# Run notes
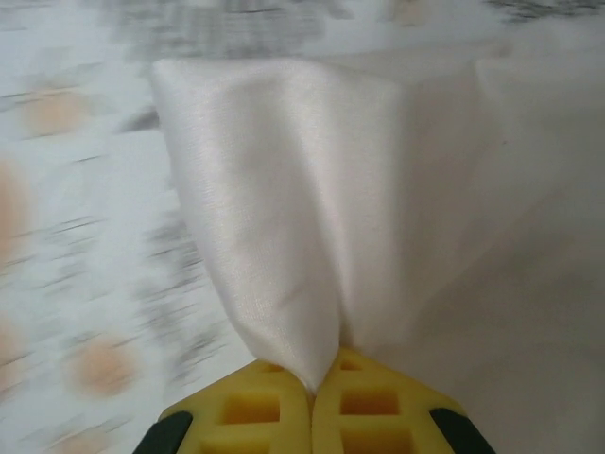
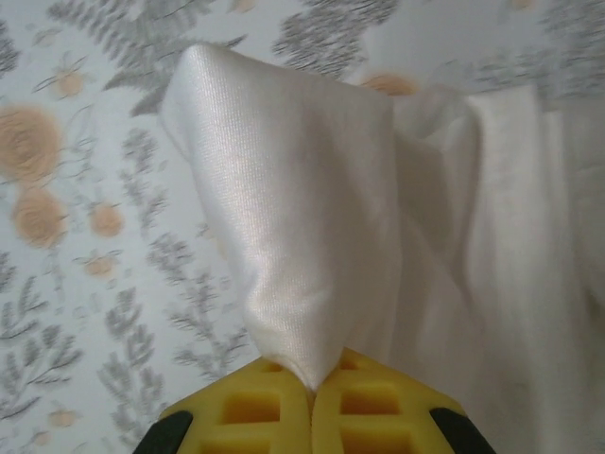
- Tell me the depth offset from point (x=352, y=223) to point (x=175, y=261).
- 119 mm
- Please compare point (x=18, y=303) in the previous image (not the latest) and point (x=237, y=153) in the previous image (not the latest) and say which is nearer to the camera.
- point (x=237, y=153) in the previous image (not the latest)
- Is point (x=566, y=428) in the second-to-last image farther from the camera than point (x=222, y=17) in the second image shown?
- nope
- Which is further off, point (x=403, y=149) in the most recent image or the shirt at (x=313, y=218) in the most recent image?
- point (x=403, y=149) in the most recent image
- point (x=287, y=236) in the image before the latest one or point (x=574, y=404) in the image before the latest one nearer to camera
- point (x=287, y=236) in the image before the latest one
